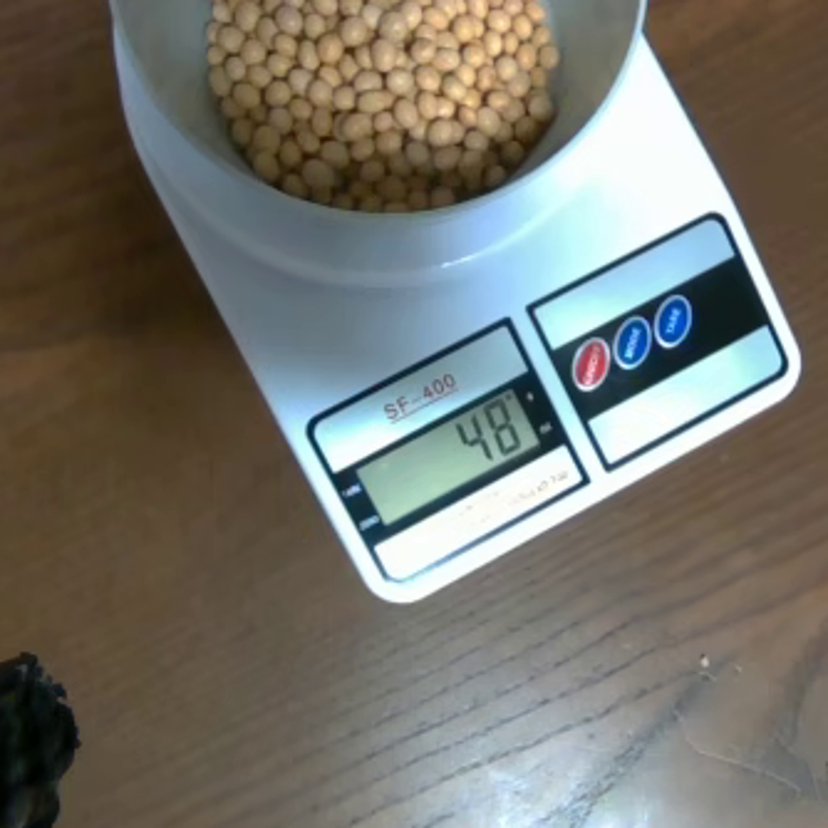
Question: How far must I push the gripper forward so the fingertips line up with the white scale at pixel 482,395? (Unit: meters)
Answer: Approx. 0.147 meters.

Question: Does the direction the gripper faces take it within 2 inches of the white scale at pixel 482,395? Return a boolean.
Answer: True

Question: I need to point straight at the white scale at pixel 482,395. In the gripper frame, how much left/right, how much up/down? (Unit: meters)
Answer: 0.008 meters to the right, 0.022 meters down.

